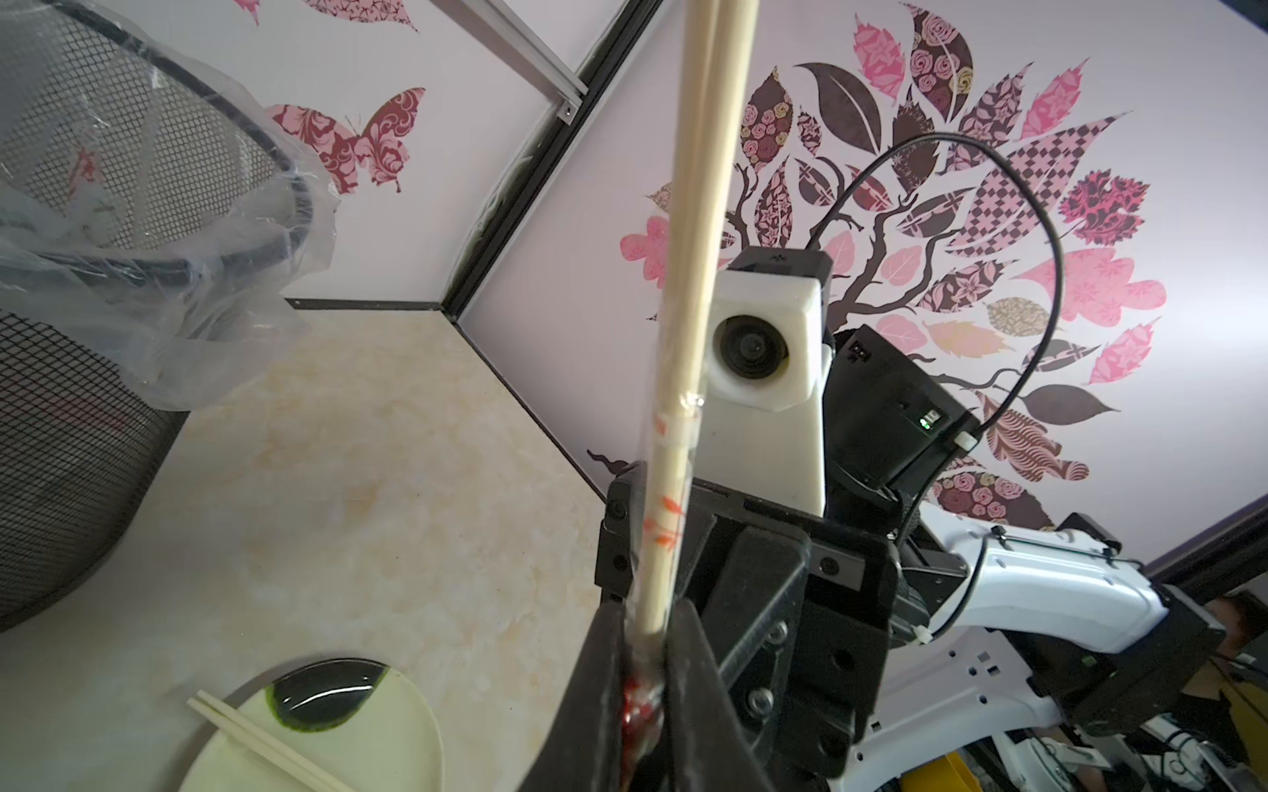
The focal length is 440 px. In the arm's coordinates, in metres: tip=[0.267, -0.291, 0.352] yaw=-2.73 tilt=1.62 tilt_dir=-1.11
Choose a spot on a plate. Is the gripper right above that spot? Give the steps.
Plate: at (345, 711)
Where the gripper would land: below the picture
Error right in the picture ≈ -0.011 m
Error up in the picture ≈ 0.143 m
Picture right, in the arm's axes = (cos(yaw), sin(yaw)) = (cos(-2.73), sin(-2.73)) = (-0.916, -0.400)
Picture up, in the arm's axes = (-sin(yaw), cos(yaw)) = (0.400, -0.916)
Move = error right × picture right + error up × picture up = -0.011 × (-0.916, -0.400) + 0.143 × (0.400, -0.916) = (0.067, -0.127) m
Target = tip + move = (0.267, -0.291) + (0.067, -0.127) = (0.334, -0.418) m
Distance to move = √(0.067² + (-0.127)²) = 0.144 m
Lined up (within 0.02 m)? 0.144 ≥ 0.02, so no
